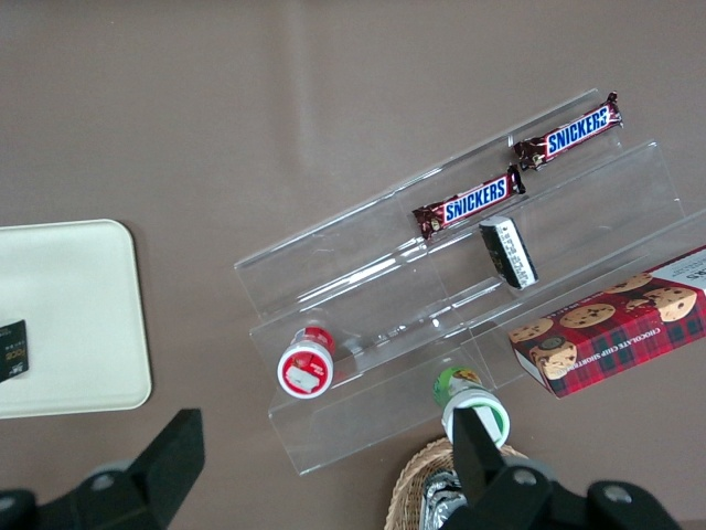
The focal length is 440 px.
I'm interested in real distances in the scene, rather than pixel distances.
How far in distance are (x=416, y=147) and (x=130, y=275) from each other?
0.408 meters

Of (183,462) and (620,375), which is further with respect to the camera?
(620,375)

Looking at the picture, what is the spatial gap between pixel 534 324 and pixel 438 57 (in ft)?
1.134

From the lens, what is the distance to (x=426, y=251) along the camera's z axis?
57.0cm

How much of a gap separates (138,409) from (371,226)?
40.0 centimetres

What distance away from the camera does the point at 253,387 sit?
23.46 inches

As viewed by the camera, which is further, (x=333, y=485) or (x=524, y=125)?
(x=333, y=485)

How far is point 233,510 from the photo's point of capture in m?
0.614

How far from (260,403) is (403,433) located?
7.79 inches

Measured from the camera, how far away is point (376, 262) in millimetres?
569

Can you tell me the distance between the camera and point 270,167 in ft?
1.853

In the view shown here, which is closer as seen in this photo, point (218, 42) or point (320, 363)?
point (320, 363)

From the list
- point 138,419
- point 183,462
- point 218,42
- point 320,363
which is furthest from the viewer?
point 138,419

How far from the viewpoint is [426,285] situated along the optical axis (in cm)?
57.7

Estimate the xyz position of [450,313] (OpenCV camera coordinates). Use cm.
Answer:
(12.0, 6.8, 58.0)

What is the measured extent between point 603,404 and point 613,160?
32.5 cm

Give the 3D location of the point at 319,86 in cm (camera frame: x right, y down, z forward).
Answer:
(-5.1, -22.2, 55.6)

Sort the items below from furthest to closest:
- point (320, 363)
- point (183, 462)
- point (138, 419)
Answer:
point (138, 419) > point (320, 363) > point (183, 462)

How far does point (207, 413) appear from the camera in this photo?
595 millimetres

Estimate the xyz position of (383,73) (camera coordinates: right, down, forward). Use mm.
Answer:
(30, -238, 555)

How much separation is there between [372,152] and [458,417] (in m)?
0.468

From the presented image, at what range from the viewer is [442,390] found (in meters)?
0.410

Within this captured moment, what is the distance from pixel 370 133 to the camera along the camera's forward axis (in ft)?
1.840
